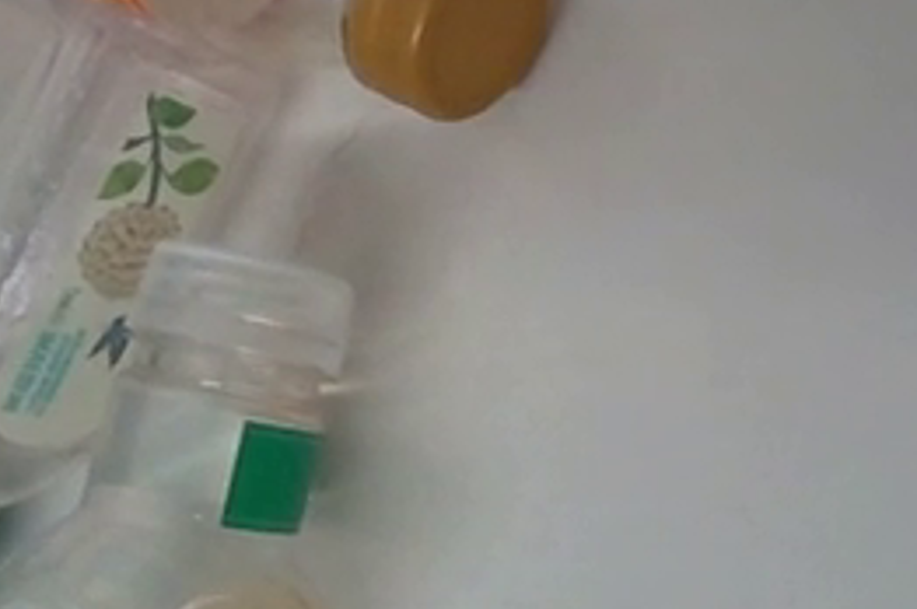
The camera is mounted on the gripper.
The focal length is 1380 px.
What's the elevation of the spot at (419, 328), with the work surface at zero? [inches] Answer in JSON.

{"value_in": 0.0}

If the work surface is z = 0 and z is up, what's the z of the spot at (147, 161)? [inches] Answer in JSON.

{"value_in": 1.4}

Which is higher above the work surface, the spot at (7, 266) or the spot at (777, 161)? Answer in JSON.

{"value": "spot at (7, 266)"}

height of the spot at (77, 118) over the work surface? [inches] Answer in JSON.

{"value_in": 1.9}

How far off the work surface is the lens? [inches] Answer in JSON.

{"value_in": 8.9}

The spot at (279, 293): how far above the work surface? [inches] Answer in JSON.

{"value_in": 1.4}

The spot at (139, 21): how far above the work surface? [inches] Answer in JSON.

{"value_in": 1.6}

